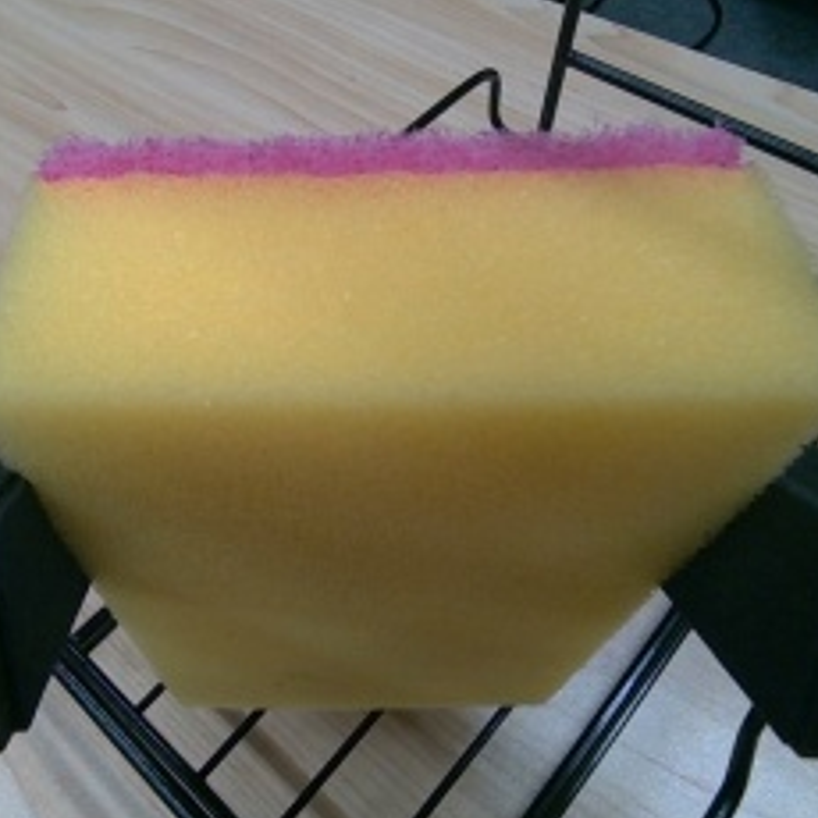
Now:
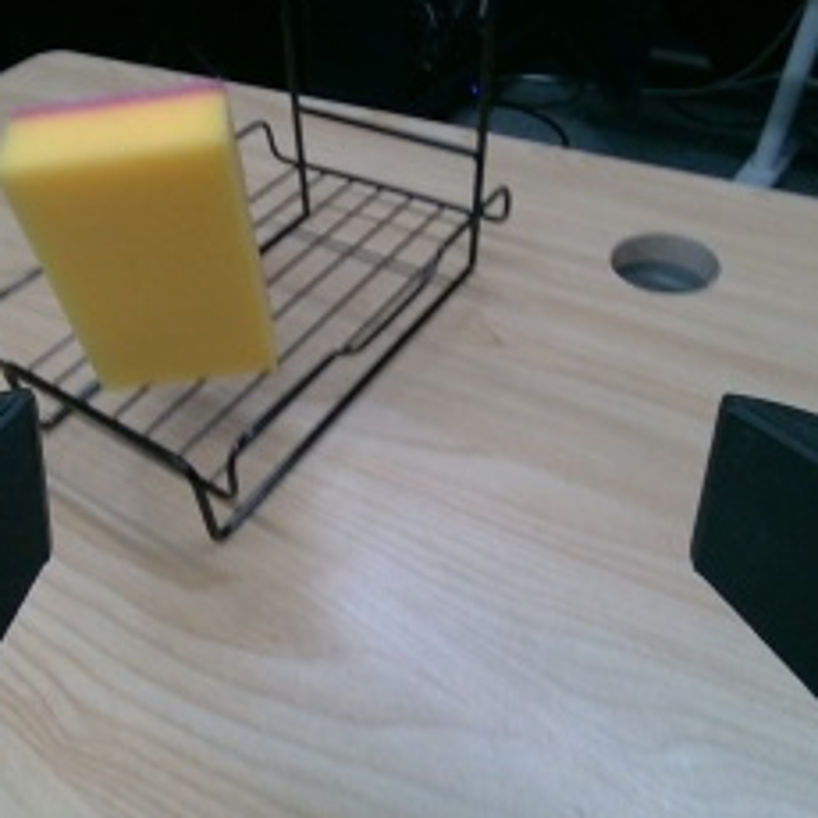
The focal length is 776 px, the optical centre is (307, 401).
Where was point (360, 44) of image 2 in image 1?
out of view
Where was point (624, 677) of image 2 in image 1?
out of view
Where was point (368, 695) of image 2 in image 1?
out of view
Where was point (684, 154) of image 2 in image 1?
out of view
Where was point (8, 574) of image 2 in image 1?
on the gripper
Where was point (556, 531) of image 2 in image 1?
out of view
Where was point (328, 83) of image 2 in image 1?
out of view
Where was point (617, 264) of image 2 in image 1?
out of view
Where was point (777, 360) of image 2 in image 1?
out of view
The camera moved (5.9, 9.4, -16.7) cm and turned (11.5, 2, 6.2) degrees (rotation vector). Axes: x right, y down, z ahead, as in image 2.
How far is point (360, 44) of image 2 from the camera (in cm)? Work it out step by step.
In image 1: out of view, so can't triangulate
Estimated depth ≈ 157.4 cm
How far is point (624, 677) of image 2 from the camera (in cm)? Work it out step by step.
In image 1: out of view, so can't triangulate
Estimated depth ≈ 23.8 cm
